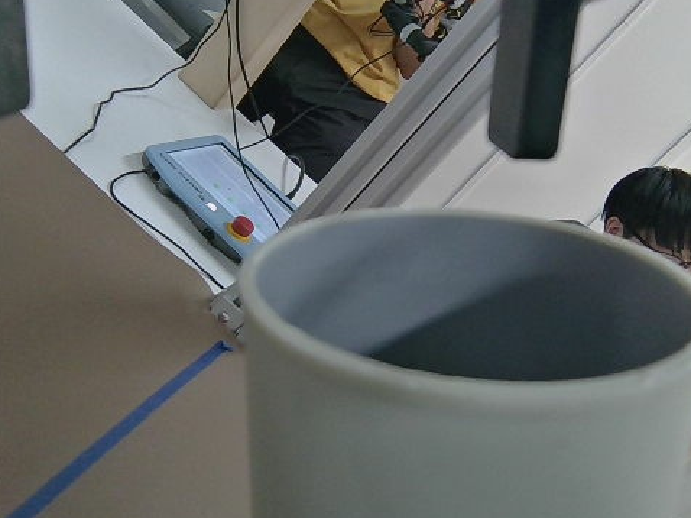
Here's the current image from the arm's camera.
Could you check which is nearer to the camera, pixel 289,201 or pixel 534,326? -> pixel 534,326
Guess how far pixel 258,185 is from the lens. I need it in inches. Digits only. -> 41.7
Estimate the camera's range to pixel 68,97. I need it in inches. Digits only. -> 37.0
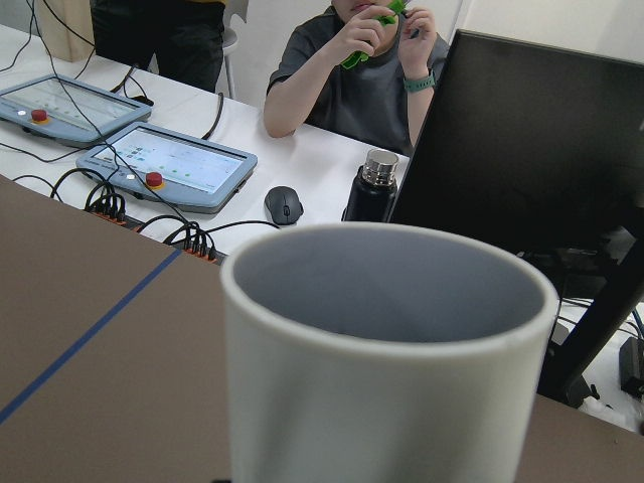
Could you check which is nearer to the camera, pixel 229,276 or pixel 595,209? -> pixel 229,276
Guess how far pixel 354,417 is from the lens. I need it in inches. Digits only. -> 3.9
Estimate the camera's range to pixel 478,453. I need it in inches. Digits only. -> 4.3
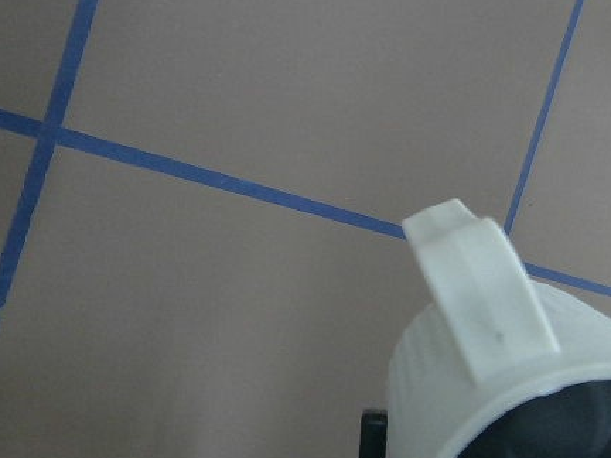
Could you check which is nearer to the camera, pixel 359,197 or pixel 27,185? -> pixel 27,185
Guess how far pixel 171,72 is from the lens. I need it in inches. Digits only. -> 15.4
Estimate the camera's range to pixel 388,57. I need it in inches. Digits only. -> 18.7
